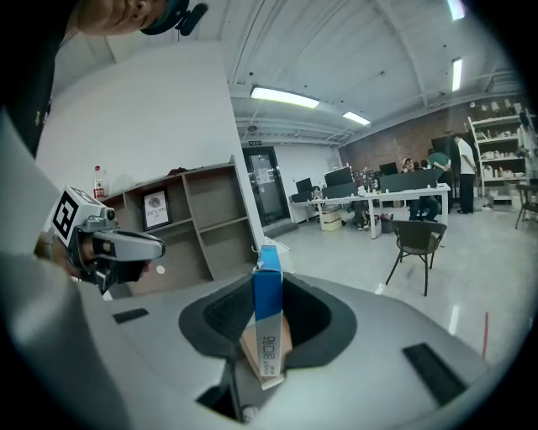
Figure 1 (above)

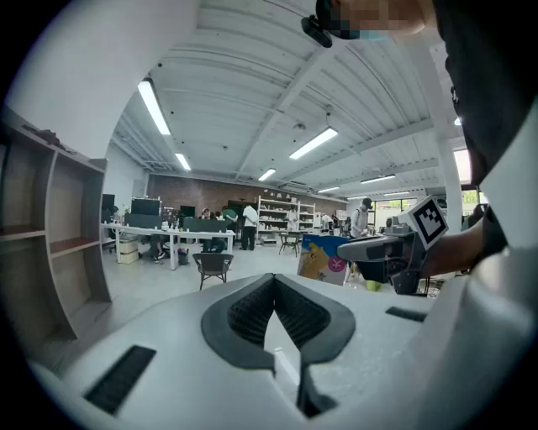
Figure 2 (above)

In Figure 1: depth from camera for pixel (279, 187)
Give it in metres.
3.81
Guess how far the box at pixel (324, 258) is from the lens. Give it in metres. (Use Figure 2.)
0.21
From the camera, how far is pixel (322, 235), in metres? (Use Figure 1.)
2.64
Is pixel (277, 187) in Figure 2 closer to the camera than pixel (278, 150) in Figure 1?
no
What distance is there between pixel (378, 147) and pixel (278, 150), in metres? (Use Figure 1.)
3.42
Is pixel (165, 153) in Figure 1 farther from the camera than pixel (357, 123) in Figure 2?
no
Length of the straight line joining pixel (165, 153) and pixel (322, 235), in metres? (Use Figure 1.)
2.86
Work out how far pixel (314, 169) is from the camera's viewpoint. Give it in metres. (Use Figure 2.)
3.88
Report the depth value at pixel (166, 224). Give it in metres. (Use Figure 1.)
0.53
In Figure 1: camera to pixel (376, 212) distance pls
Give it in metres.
2.96
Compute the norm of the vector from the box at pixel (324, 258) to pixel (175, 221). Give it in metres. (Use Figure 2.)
2.84
